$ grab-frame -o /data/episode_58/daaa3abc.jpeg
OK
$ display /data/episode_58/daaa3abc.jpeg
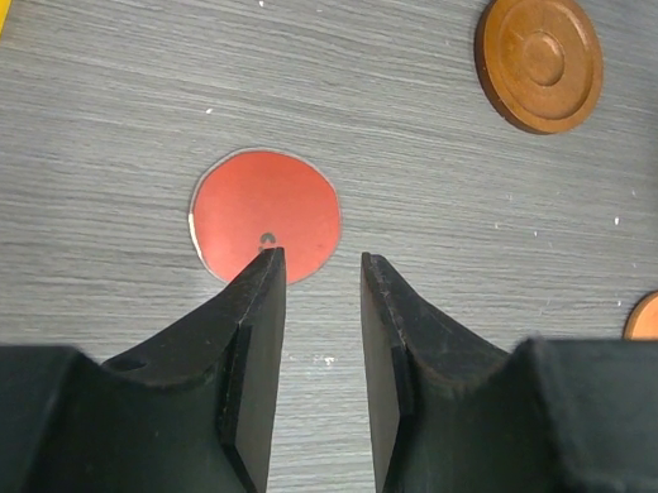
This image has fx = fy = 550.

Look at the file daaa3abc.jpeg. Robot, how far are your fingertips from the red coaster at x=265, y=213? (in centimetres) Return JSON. {"answer_cm": 16.4}
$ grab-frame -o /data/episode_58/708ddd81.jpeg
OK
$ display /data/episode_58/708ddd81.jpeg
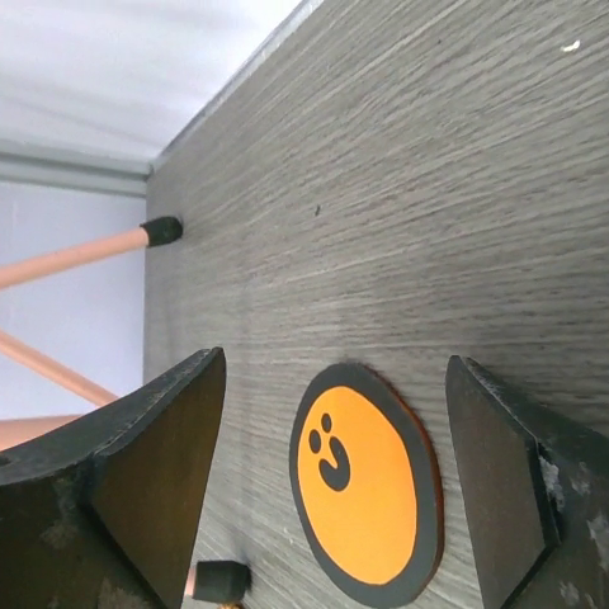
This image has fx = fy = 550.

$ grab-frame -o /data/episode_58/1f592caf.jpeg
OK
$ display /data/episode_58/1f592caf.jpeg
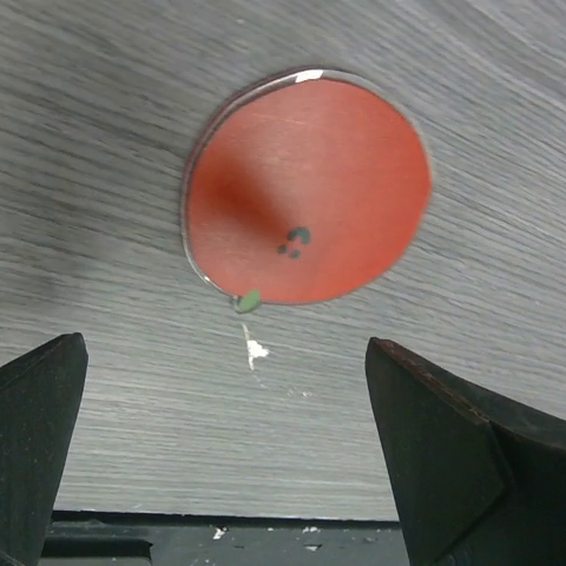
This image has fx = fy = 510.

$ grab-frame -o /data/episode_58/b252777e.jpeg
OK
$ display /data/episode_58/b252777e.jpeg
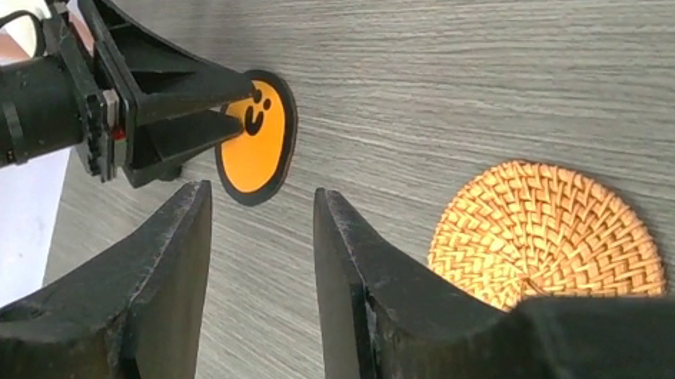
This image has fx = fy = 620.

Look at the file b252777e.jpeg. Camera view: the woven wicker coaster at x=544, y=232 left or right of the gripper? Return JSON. {"answer": "right"}
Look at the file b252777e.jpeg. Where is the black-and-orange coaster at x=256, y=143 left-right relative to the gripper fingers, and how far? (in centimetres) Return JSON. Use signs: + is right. {"right_cm": -0.6}
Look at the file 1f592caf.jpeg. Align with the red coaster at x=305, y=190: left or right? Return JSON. {"answer": "right"}
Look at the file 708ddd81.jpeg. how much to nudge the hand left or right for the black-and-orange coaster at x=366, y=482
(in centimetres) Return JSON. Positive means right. {"right_cm": 1.1}
